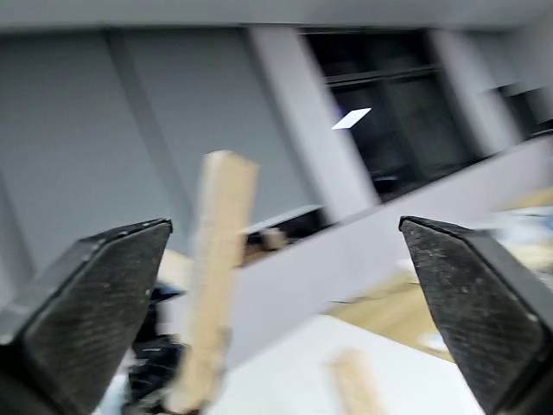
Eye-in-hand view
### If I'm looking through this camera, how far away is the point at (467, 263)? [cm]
Depth: 6.6 cm.

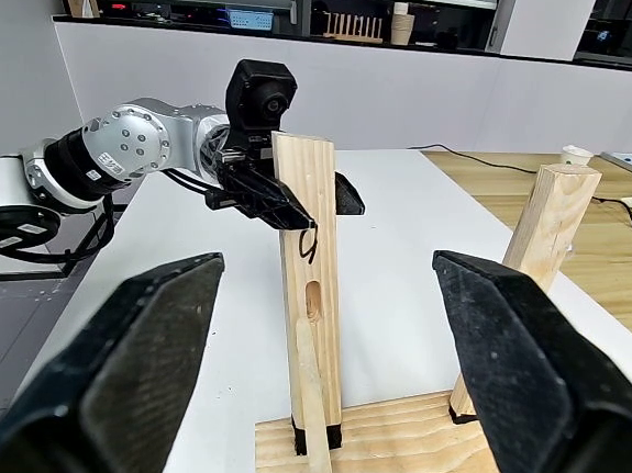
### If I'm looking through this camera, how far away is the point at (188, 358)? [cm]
Depth: 7.6 cm.

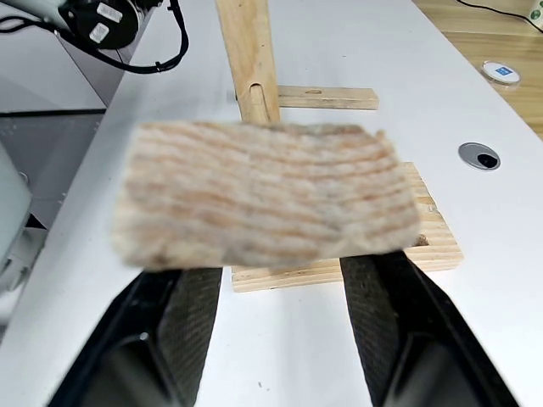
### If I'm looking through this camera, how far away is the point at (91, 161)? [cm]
Depth: 36.6 cm.

